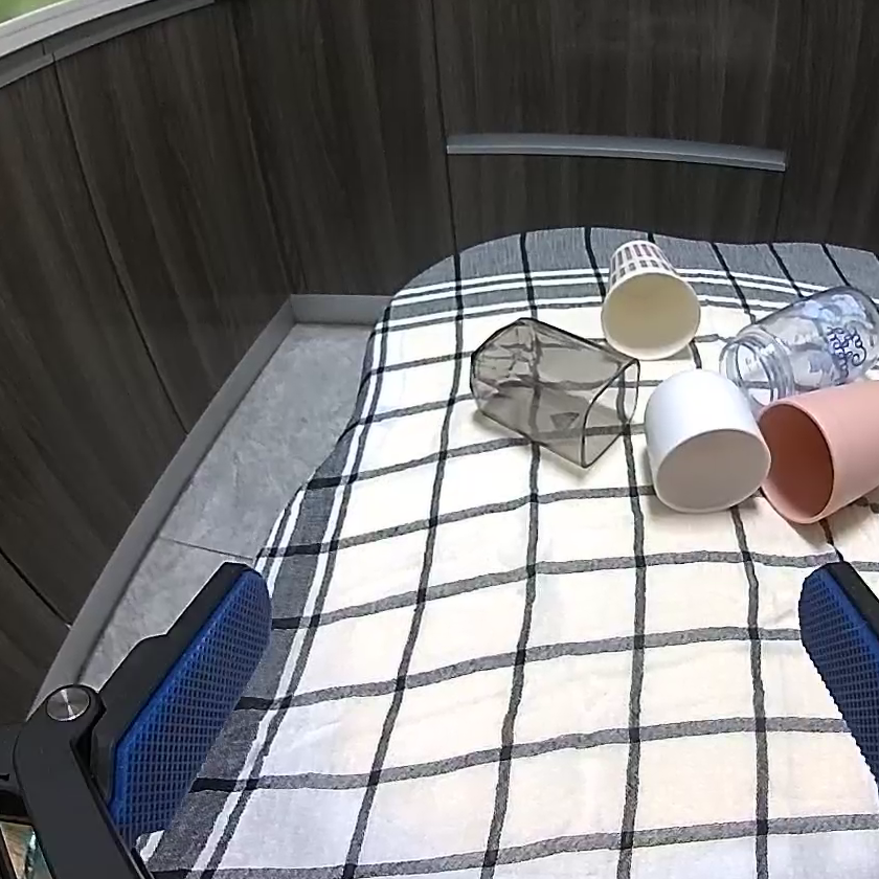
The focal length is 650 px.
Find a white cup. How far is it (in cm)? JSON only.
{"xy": [707, 452], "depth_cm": 34.4}
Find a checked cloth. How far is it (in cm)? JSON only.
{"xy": [533, 768], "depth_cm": 25.7}
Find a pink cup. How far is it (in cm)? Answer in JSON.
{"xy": [835, 443], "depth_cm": 32.1}
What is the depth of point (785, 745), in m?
0.26
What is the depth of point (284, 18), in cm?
94.5
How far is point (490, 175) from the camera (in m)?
1.11
